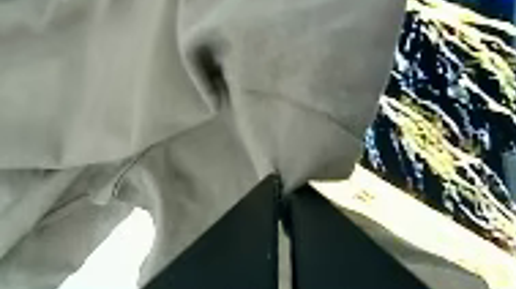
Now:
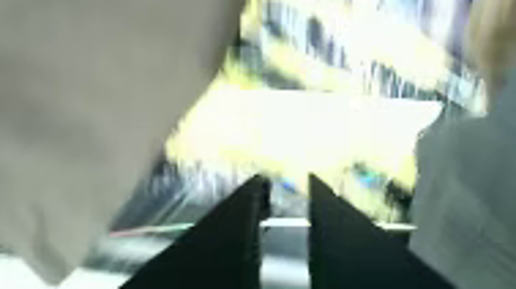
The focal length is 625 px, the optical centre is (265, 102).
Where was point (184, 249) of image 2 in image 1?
on the gripper
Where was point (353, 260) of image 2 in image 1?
on the gripper
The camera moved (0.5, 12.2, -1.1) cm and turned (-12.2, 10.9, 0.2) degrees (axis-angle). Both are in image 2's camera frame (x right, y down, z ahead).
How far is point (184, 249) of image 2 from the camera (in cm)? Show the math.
In image 1: it moves with the camera, so can't triangulate
Depth ~ 14.8 cm
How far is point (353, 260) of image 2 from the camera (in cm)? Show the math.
In image 1: it moves with the camera, so can't triangulate
Depth ~ 13.5 cm
